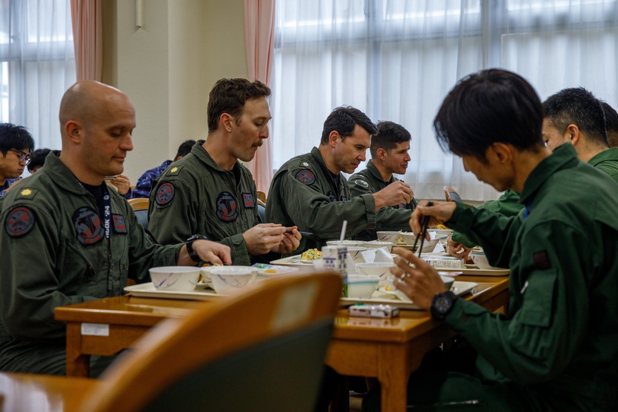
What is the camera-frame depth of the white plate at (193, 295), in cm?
141.7
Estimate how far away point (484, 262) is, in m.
1.95
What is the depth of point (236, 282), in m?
1.38
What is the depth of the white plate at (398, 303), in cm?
131.0
